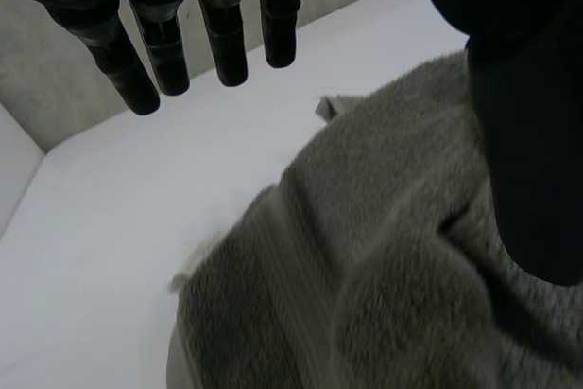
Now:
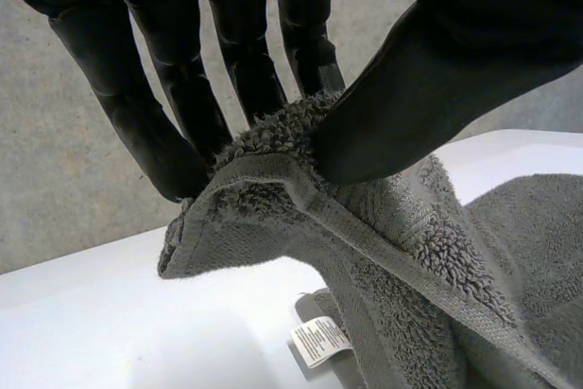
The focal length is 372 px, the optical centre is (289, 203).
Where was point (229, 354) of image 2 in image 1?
[312, 133]
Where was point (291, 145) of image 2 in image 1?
out of view
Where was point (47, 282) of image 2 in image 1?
[133, 123]
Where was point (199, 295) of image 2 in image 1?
[273, 103]
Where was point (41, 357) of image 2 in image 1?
[156, 165]
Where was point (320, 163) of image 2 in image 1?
out of view
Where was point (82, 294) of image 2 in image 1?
[168, 124]
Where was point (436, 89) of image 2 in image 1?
on the gripper
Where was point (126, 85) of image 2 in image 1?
moved
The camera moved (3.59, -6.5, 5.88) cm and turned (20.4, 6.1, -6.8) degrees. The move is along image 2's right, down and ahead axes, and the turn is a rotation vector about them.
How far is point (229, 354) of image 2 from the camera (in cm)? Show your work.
In image 1: (312, 133)
Lens distortion: small
Without the rotation = (312, 133) rotated by (-20.4, -6.1, 6.8) degrees = (272, 268)
Disparity in y = 268 - 354 = -86 px
Pixels from centre = 268 - 203 = 65 px
Depth = (focal length * move down - pixels from centre * move ahead) / disparity = (372 * (-6.5) - 65 * 5.88) / (-86) = (-2418 - 382.2) / (-86) = -2800.2 / (-86) = 32.6 cm
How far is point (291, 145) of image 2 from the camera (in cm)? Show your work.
In image 1: out of view, so can't triangulate
Depth by eye: about 10.3 cm
